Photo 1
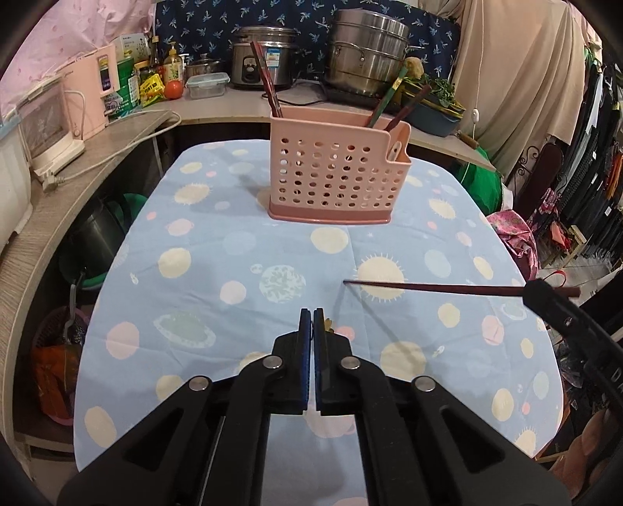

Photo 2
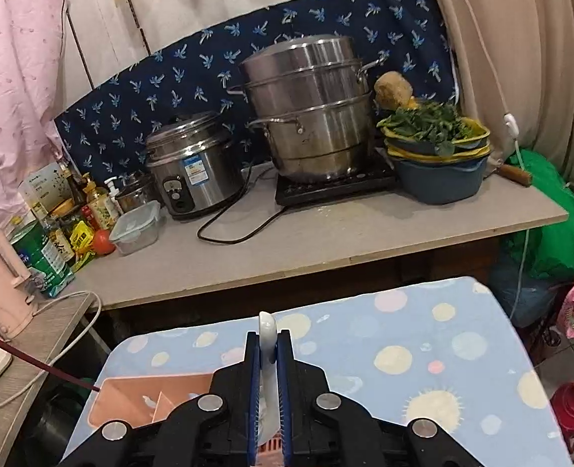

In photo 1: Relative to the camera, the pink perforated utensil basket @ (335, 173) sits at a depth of 0.278m.
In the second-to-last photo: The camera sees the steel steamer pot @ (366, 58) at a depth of 0.553m.
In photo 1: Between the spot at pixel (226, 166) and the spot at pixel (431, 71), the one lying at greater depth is the spot at pixel (431, 71).
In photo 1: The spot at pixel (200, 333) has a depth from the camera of 0.211m.
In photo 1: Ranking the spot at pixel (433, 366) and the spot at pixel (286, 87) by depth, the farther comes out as the spot at pixel (286, 87).
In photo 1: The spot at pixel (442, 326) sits 0.246m from the camera.
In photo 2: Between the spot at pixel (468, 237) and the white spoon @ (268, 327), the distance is 0.497m.
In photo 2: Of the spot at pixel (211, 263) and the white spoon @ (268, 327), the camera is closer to the white spoon @ (268, 327).
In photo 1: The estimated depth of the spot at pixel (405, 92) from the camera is 0.633m.
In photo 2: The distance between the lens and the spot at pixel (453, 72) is 0.742m.
